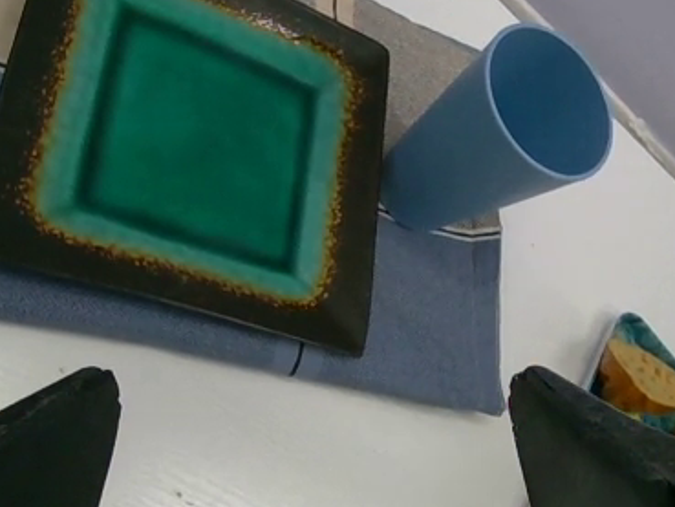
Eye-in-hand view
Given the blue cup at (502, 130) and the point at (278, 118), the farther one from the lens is the point at (278, 118).
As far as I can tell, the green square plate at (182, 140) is 38.0 cm from the camera.
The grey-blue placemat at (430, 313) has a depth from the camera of 43.5 cm.
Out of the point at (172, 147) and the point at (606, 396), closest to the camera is the point at (172, 147).
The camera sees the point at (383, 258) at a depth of 43.3 cm.
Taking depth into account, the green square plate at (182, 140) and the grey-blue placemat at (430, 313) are 17.7 cm apart.
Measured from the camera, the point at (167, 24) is 39.2 cm away.
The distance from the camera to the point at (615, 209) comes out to 59.5 cm.
